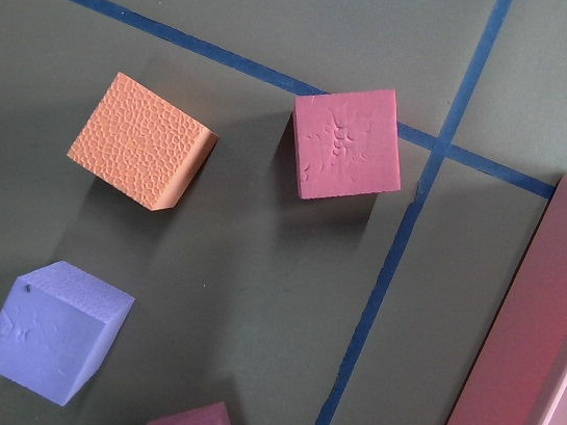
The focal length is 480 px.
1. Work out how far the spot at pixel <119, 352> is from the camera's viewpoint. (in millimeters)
Roughly 353 millimetres.
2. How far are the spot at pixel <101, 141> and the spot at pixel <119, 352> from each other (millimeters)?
Roughly 160 millimetres in a straight line.
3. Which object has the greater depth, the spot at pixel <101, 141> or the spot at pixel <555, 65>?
The spot at pixel <555, 65> is farther.
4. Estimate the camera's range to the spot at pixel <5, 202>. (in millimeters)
Depth: 345 millimetres.
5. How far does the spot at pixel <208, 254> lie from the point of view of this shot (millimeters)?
The camera is 348 millimetres from the spot at pixel <208, 254>.
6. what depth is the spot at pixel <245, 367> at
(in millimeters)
I'd say 353 millimetres.
